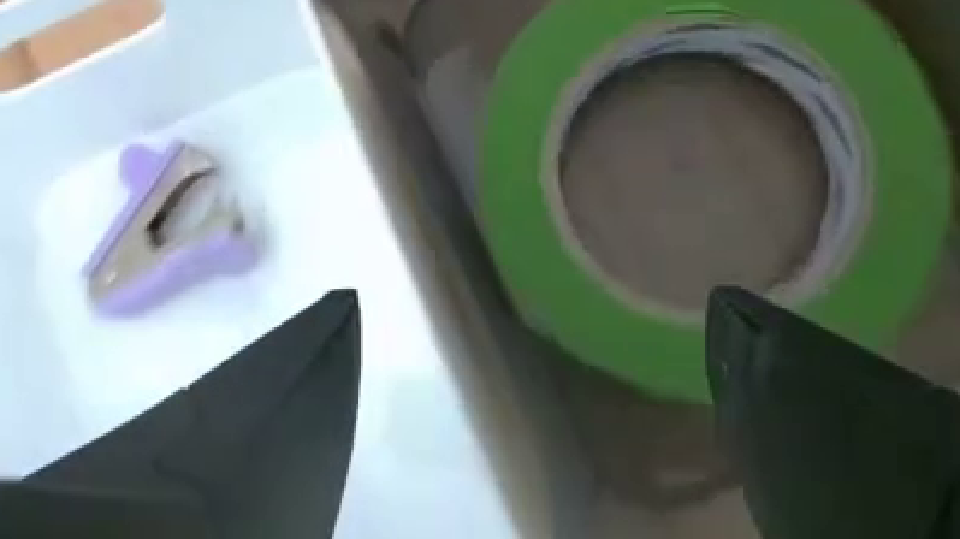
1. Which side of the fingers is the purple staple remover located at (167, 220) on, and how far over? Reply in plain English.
Compared with the fingertips, the purple staple remover located at (167, 220) sits off to the side by 10.3 centimeters left.
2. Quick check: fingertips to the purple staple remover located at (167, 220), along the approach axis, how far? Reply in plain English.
Moving straight along its axis, the tool tip reaches the level of the purple staple remover located at (167, 220) after 12.3 centimeters.
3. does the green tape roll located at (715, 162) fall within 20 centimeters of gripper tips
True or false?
True
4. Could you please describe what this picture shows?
A dark two-fingered gripper is positioned above a white bin with a small purple and metal staple remover in it, next to a brownish area where a roll of green tape lies.
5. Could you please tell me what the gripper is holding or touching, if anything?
The gripper doesn't appear to be holding anything.
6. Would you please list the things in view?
A roll of green tape, a purple staple remover, a white bin and two dark gripper fingers are in view.
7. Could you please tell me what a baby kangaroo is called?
A joey.
